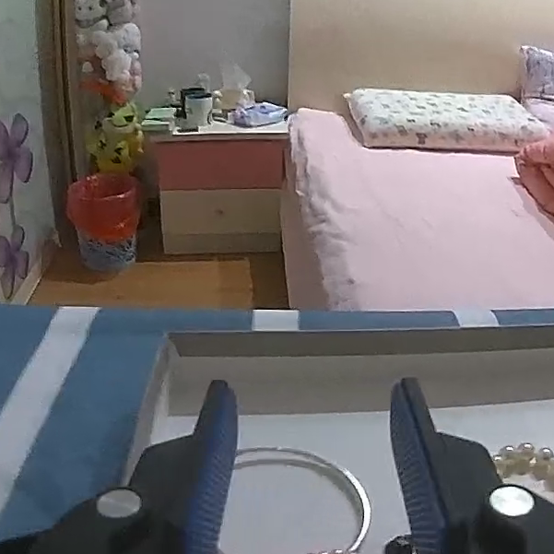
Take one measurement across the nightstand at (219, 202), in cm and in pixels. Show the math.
Real size ≈ 46.3 cm
Edges: (217, 122), (221, 251)
Size in pixels = √((221 − 217)² + (251 − 122)²) = 129 px
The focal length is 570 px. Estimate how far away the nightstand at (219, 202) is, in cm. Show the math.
Distance from the camera = focal length × real size ÷ size in pixels = 570 × 46.3 ÷ 129 = 204.6 cm
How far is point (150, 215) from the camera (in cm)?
207.7
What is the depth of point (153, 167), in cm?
200.4
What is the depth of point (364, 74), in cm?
207.2
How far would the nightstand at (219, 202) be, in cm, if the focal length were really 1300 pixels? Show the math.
Distance from the camera = focal length × real size ÷ size in pixels = 1300 × 46.3 ÷ 129 = 466.6 cm
